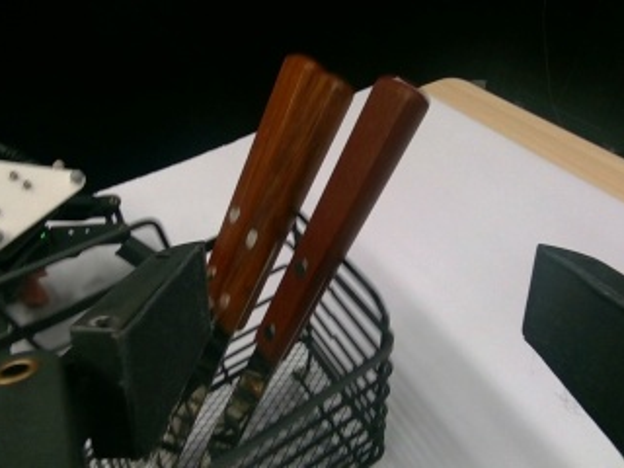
> Need the farther of pixel (205, 236) and pixel (336, 147) from the camera.
Pixel (336, 147)
> Need the farther of pixel (194, 131) and pixel (597, 441) from the camera.
Pixel (194, 131)
> Need the farther of pixel (623, 268) and pixel (289, 272) from the camera.
Pixel (623, 268)
